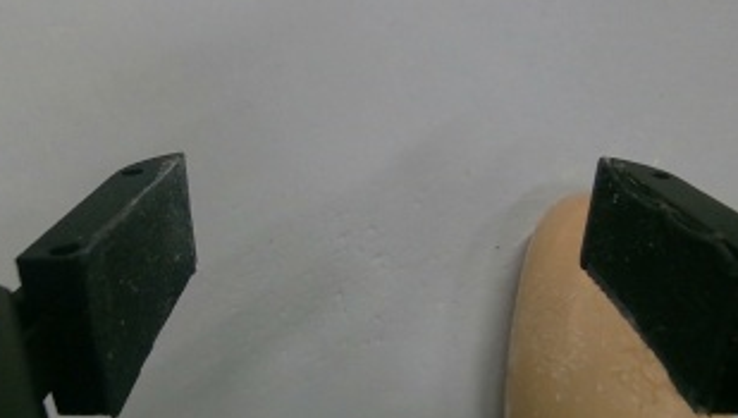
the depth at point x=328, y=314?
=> Depth: 15.1 cm.
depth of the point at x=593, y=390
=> 12.7 cm or so.
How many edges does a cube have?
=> 12 edges
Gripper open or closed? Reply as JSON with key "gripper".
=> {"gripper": "open"}
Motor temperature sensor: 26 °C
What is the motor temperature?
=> The motor temperature is 26 °C.
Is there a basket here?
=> No, there's no basket.
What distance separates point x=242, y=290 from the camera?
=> 15.0 cm from the camera.
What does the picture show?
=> Two black gripper jaws are spread apart above a pale grey-white surface, with a smooth, rounded tan object partly behind the right jaw.
